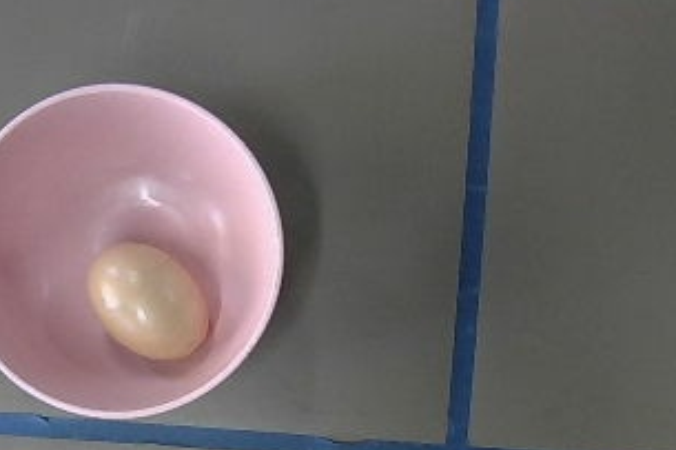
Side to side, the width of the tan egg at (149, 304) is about 0.056 m.
